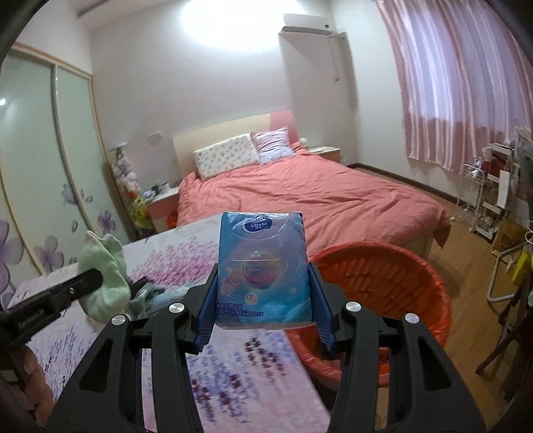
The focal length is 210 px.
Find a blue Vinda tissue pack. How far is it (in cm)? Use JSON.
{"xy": [263, 280], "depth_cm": 9.8}
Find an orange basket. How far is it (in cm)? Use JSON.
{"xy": [387, 278], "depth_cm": 35.5}
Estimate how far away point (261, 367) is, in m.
0.194
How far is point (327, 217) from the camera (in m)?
0.953
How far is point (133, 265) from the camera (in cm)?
42.8
